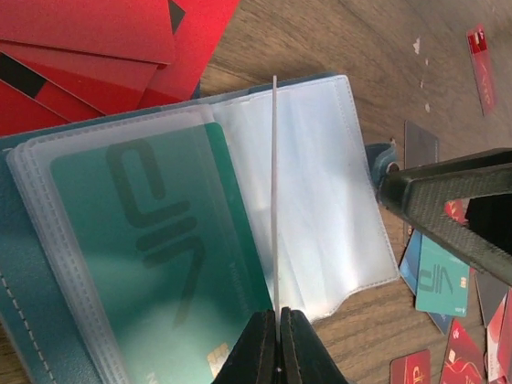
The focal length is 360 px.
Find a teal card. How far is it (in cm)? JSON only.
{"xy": [154, 207], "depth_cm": 9.3}
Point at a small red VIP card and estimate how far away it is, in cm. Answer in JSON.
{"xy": [411, 369], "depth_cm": 22.9}
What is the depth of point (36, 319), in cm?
8.1
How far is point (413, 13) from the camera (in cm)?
26.0
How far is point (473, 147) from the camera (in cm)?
33.2
